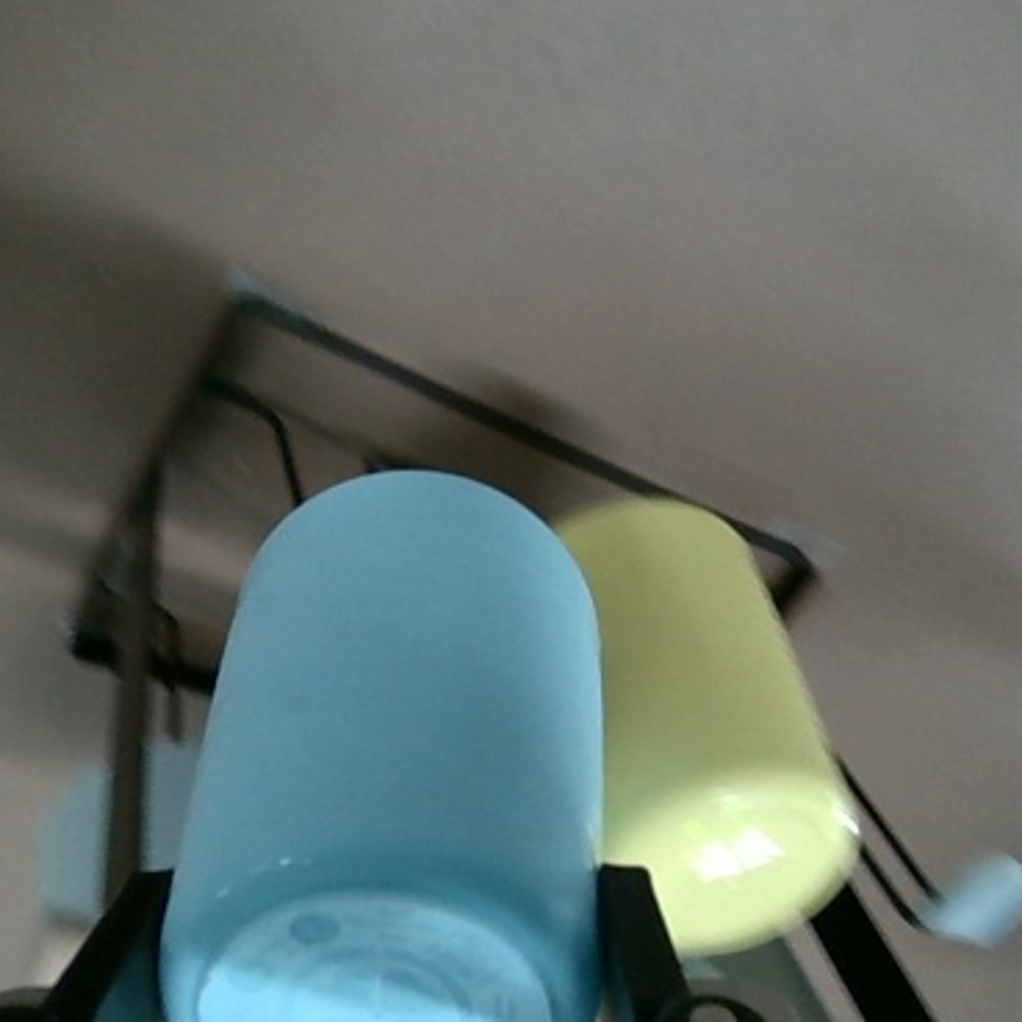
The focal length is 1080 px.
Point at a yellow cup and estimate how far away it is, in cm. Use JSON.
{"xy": [721, 782], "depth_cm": 23.7}
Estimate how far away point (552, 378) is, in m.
0.34
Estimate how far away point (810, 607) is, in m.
0.42
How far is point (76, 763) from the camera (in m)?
0.38
